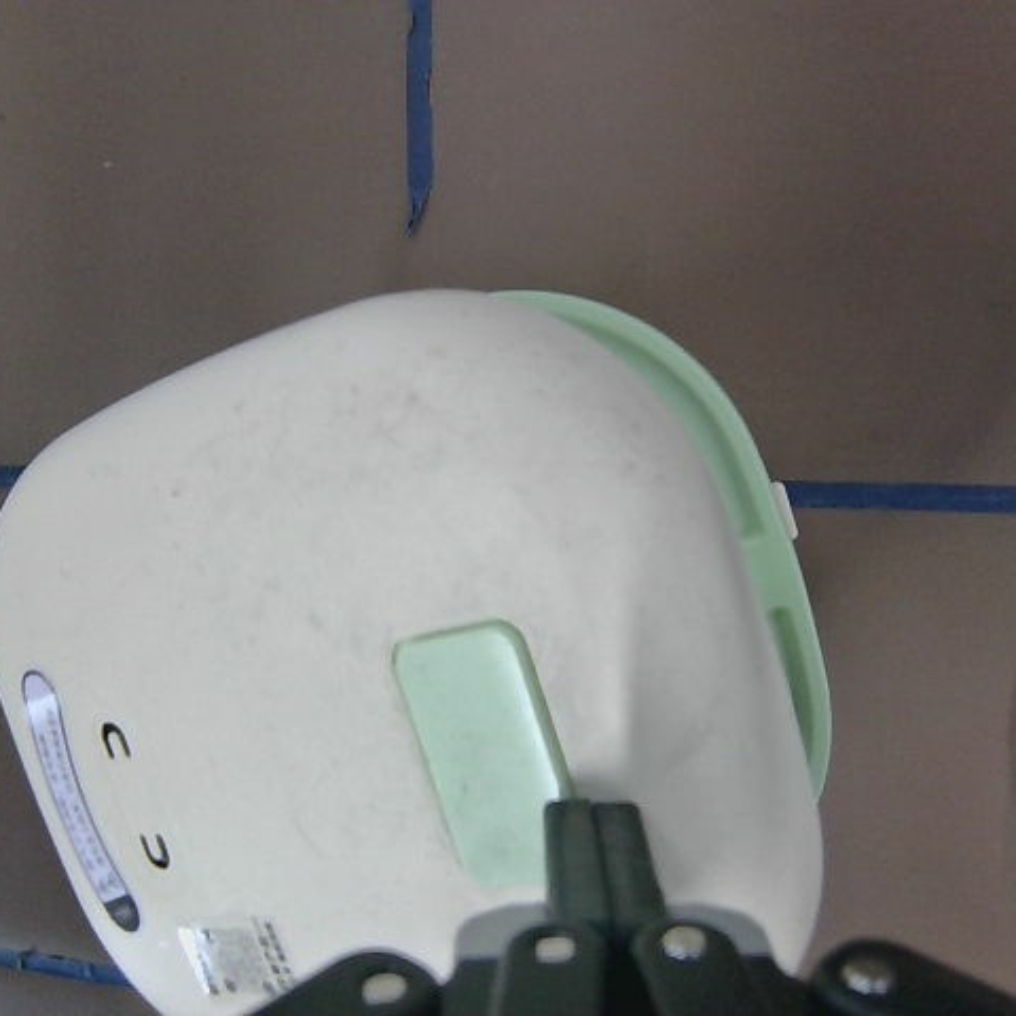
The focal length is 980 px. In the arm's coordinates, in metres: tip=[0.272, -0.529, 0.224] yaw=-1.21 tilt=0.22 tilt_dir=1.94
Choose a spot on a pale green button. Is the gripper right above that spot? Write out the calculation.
Pale green button: at (485, 744)
Spot straight below the gripper: (677, 601)
Offset right in the image ≈ -0.023 m
Offset up in the image ≈ 0.012 m (measured in the arm's xy plane; from this camera angle, the point appears below the landing spot)
Image right, in the arm's axes = (cos(yaw), sin(yaw)) = (cos(-1.21), sin(-1.21)) = (0.353, -0.936)
Image up, in the arm's axes = (-sin(yaw), cos(yaw)) = (0.936, 0.353)
Move = offset right × image right + offset up × image up = -0.023 × (0.353, -0.936) + 0.012 × (0.936, 0.353) = (0.003, 0.026) m
Goal = tip + move = (0.272, -0.529) + (0.003, 0.026) = (0.275, -0.503) m
Length of the move = √(0.003² + 0.026²) = 0.026 m
Lined up (within 0.02 m)? 0.026 ≥ 0.02, so no
